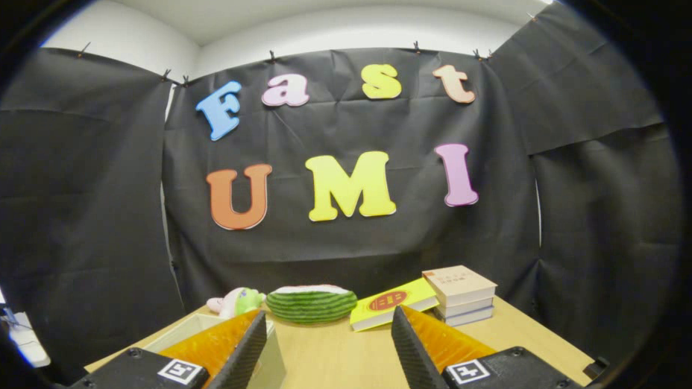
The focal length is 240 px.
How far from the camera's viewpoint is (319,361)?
0.452 metres

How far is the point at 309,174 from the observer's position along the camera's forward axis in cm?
98.1

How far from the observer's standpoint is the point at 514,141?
3.143 feet

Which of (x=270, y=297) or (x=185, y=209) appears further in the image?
(x=185, y=209)

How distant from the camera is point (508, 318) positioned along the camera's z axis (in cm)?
52.5

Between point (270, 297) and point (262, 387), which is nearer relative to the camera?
point (262, 387)

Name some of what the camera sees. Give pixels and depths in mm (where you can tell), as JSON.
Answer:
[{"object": "pale box", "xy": [256, 385], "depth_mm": 250}, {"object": "striped green watermelon-like cushion", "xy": [311, 305], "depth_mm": 646}, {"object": "black cloth wall", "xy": [338, 244], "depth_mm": 933}, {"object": "small plush toy", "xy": [236, 302], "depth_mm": 661}, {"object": "yellow book", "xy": [393, 303]}]

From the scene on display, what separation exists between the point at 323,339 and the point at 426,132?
982 mm

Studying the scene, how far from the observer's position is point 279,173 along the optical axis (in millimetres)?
985

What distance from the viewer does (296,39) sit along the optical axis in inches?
43.14

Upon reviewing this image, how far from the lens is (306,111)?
1.006m

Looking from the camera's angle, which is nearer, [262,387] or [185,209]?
[262,387]

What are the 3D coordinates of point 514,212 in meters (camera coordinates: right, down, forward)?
(0.798, 0.070, 0.922)

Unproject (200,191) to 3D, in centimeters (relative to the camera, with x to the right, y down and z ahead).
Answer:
(-68.0, -2.9, 98.9)

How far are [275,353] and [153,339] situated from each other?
48.7 cm

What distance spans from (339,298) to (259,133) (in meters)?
0.854

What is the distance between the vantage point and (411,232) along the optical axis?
922mm

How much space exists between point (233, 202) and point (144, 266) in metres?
0.612
